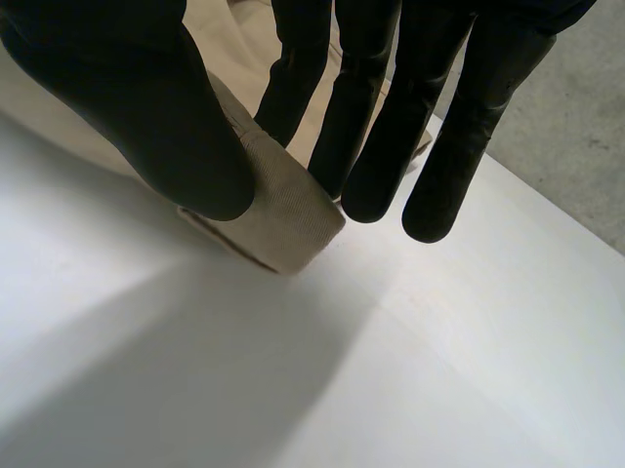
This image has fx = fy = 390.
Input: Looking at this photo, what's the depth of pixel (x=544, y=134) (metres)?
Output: That's 0.615 metres.
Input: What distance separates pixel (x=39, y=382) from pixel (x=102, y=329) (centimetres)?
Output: Best guess: 2.5 centimetres.
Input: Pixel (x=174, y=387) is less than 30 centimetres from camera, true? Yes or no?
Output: yes
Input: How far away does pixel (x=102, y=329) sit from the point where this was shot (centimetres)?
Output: Maybe 14.4 centimetres.
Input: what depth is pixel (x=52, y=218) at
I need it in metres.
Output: 0.166 metres, roughly.
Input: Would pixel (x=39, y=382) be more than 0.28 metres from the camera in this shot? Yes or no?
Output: no
